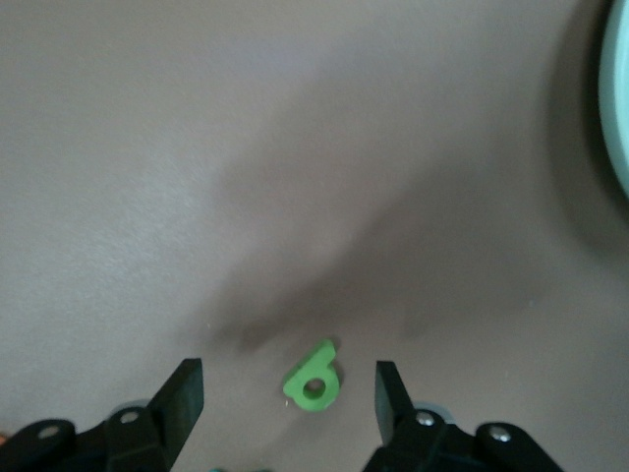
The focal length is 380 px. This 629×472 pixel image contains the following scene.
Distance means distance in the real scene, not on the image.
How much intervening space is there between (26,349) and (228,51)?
0.168 m

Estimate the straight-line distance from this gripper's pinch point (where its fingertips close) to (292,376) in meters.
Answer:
0.024

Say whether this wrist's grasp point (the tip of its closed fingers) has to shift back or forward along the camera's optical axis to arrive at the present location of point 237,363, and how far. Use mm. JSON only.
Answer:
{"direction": "forward", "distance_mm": 24}

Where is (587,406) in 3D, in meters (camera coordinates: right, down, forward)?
(0.148, 0.093, 0.207)

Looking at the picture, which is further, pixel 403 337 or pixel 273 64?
pixel 403 337

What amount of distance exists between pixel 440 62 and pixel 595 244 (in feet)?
0.399

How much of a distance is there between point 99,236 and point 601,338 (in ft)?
0.854

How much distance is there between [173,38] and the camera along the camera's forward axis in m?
0.167

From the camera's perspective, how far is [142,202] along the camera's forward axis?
0.572 ft

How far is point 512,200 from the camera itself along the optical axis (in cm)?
18.7

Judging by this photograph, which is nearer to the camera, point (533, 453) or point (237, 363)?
point (533, 453)

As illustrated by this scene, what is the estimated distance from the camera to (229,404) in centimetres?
19.0

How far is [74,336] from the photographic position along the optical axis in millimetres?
180

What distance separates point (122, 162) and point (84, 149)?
0.017 meters

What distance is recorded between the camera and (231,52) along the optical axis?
0.555ft

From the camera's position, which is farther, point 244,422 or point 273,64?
point 244,422

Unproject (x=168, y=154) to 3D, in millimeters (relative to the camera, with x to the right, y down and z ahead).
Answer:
(-68, -38, 173)

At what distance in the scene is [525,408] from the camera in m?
0.204

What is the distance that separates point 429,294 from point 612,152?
4.02 inches

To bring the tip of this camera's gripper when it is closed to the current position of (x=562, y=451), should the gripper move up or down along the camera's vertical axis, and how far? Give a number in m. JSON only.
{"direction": "down", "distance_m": 0.059}

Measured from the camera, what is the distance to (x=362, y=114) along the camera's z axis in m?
0.177

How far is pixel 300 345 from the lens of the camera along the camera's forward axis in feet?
0.620

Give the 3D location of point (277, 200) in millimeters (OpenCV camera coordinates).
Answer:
(-18, -18, 179)

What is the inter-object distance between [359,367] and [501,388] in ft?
0.258

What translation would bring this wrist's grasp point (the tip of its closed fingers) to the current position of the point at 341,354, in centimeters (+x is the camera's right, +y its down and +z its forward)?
(2.3, -0.1, 2.8)
